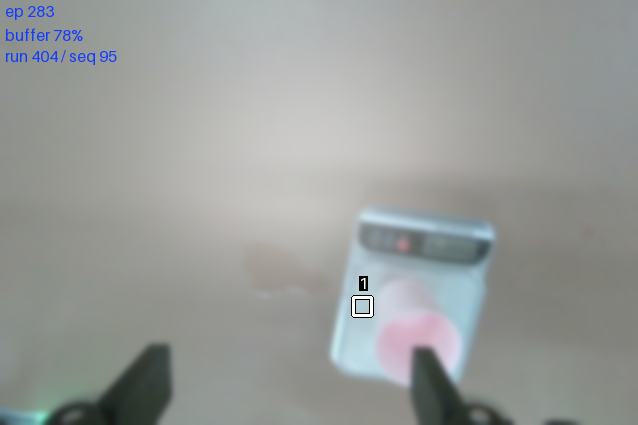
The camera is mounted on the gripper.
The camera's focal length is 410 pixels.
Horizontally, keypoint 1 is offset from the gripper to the right.
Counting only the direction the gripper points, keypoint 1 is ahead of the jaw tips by 10 inches.
